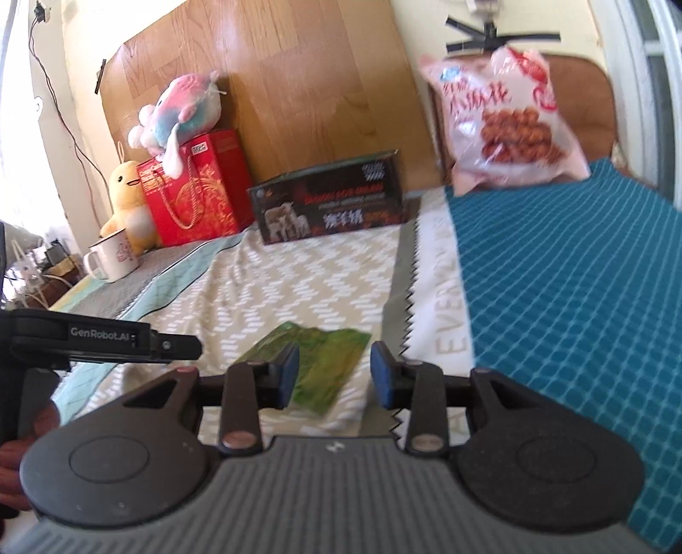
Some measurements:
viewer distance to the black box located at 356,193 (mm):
384
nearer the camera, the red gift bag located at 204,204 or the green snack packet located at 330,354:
green snack packet
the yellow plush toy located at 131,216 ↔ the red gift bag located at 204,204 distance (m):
0.20
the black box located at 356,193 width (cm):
9
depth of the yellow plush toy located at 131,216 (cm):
60
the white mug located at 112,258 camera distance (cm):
52
